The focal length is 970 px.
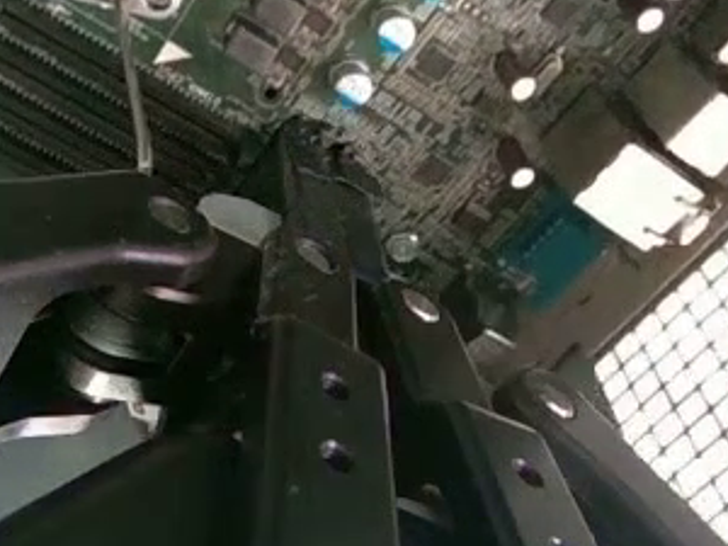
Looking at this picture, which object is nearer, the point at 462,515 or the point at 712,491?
the point at 462,515

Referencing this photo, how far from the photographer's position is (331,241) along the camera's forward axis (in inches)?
5.06

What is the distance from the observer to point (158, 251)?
10.2 cm

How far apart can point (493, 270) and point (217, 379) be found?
149 mm

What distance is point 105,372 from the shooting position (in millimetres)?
105

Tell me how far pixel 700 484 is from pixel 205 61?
0.128 metres

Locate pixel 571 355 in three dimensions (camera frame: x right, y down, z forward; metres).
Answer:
(0.045, 0.018, 0.223)

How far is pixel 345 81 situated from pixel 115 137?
5.5 cm

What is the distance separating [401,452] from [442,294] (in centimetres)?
14.5

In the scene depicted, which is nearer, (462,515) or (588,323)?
(462,515)

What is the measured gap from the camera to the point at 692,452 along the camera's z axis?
18.5 centimetres

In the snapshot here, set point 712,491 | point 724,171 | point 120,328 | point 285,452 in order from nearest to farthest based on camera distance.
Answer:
point 285,452 < point 120,328 < point 712,491 < point 724,171

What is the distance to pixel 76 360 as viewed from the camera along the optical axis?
0.104 metres

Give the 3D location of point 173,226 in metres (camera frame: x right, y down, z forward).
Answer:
(-0.021, -0.005, 0.106)

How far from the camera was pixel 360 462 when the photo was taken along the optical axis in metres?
0.084

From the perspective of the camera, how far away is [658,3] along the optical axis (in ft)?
0.655

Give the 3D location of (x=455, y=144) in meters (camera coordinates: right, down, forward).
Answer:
(0.020, -0.030, 0.225)

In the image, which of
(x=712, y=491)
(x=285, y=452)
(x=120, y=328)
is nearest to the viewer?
(x=285, y=452)

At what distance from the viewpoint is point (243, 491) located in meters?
0.078

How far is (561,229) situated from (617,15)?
0.050 meters

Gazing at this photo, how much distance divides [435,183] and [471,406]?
13.2 cm

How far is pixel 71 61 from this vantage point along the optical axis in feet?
0.668

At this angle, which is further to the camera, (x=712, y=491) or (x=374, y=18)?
(x=374, y=18)
